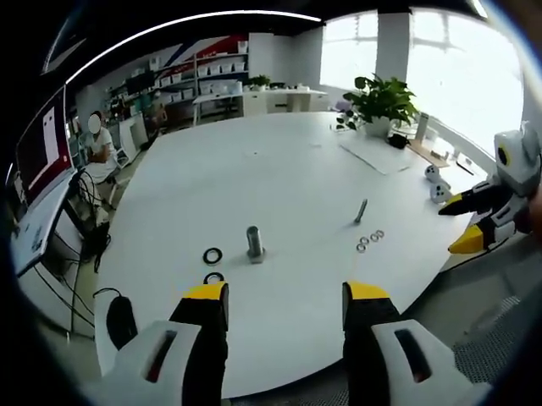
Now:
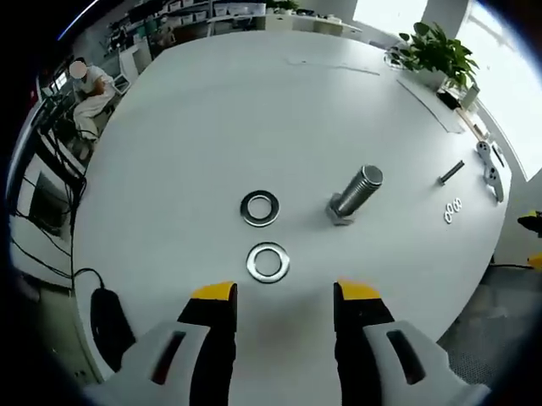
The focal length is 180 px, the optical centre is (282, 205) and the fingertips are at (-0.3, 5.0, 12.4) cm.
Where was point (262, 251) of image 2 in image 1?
[212, 277]
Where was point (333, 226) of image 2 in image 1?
[250, 263]
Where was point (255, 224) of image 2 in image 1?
[209, 264]
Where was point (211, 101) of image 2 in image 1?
[190, 194]
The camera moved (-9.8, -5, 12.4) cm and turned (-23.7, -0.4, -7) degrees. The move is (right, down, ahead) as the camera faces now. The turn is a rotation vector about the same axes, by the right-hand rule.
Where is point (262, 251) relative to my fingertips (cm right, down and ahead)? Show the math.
Match in image 1: (212, 277)
Lens distortion: too large to triangulate
Depth by eye ≈ 15.0 cm
Right of the camera ≈ -1.7 cm
Down from the camera ≈ 4.0 cm
From the fingertips = (right, down, depth) − fingertips = (-1.7, 4.0, 15.0) − (-0.3, 5.0, 12.4) = (-1.4, -1.0, 2.6) cm
If I closed now, would that point be between the fingertips? no
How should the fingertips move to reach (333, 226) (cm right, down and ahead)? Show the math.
Match in image 1: (250, 263)
Lens distortion: small
With the camera's turn undone = (250, 263) rotated by (23.7, 0.4, 7) degrees = (250, 183)
Parallax in x = 250 − 333 = -83 px
Pixels from centre = 250 − 282 = -32 px
Depth = (focal length × move right − pixels from centre × move ahead) / parallax = (180 × (-9.8) − (-32) × 12.4) / (-83) = (-1764 − (-396.8)) / (-83) = -1367.2 / (-83) = 16.5 cm
Right of the camera ≈ 4.8 cm
Down from the camera ≈ 2.0 cm
From the fingertips = (right, down, depth) − fingertips = (4.8, 2.0, 16.5) − (-0.3, 5.0, 12.4) = (5.1, -3.0, 4.1) cm
If I closed now, would that point be between the fingertips? no
